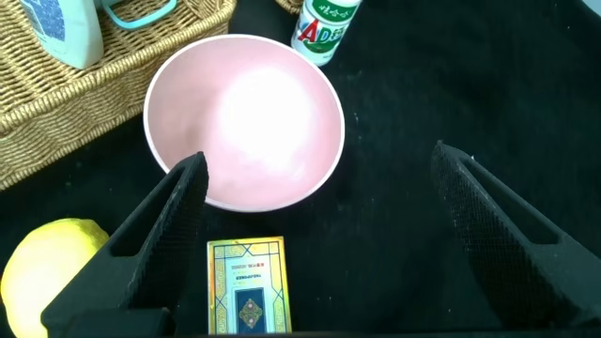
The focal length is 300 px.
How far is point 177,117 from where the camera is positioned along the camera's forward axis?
0.248 m

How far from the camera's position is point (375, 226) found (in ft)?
0.959

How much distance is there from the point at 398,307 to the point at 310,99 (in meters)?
0.201

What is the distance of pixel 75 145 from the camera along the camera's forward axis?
24.9cm

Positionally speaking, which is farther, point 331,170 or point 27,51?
point 27,51

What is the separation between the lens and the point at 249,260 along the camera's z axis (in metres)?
0.238

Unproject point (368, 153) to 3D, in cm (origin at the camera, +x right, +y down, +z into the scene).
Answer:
(7.8, -1.5, 32.2)

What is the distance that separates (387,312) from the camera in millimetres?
264

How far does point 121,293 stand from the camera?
64mm

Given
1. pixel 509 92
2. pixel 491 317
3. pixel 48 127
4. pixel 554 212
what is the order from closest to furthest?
pixel 48 127, pixel 491 317, pixel 554 212, pixel 509 92

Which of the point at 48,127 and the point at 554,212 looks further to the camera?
the point at 554,212

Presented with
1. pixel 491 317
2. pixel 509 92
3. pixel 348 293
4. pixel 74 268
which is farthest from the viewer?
pixel 509 92

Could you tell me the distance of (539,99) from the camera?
423 millimetres

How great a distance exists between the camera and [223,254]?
0.237 meters

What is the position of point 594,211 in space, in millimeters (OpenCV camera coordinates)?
(367, 54, 368)

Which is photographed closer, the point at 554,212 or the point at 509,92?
the point at 554,212

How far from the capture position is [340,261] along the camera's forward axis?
0.271m

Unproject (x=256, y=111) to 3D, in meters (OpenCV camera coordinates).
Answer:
(-0.036, -0.054, 0.291)

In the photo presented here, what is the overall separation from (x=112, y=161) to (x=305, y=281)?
0.194 m

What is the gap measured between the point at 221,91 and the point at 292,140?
0.079 m

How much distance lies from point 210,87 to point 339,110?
0.379 ft

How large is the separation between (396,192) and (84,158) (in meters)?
0.290

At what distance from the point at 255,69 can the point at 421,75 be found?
22.9 cm
